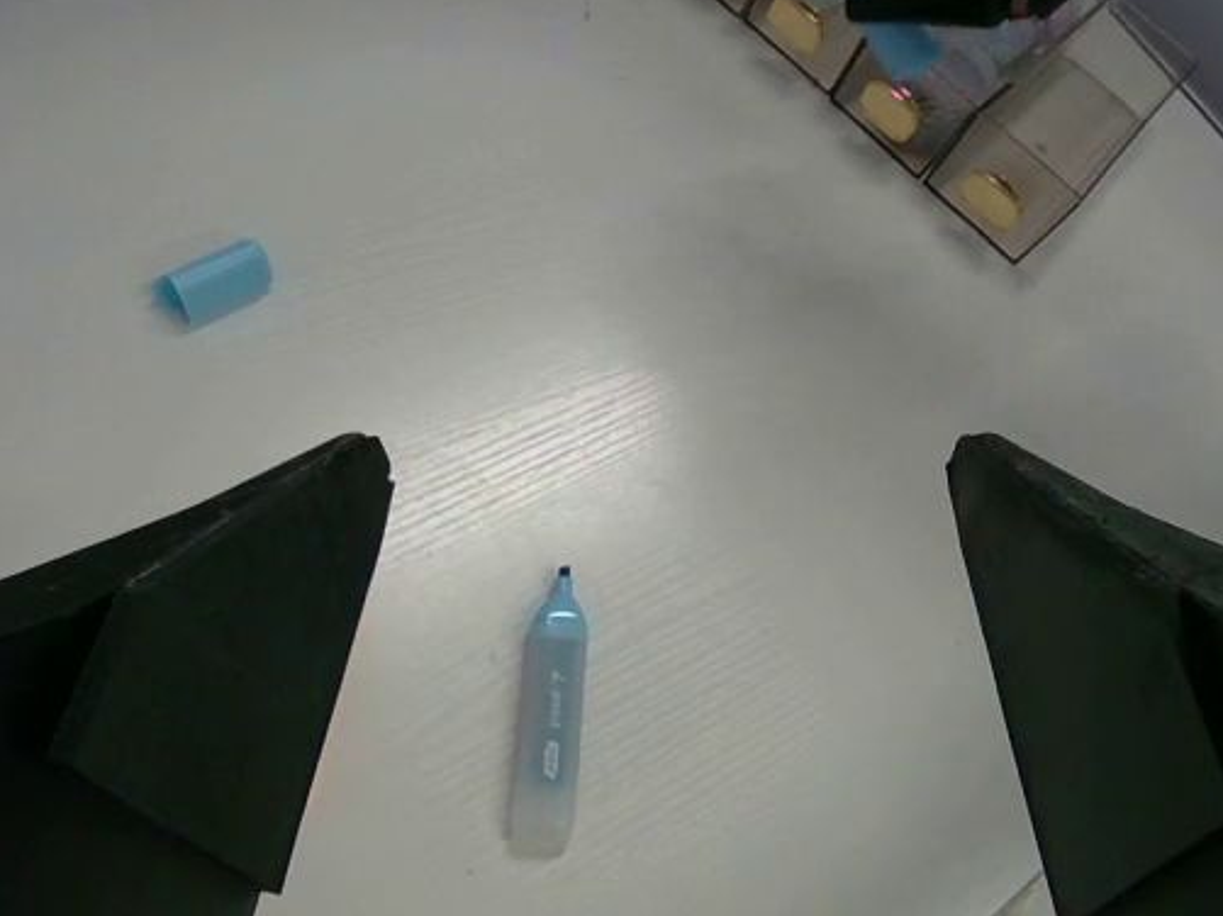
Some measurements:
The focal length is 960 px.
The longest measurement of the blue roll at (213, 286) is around 4 centimetres.
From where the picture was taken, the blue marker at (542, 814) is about 34 centimetres away.
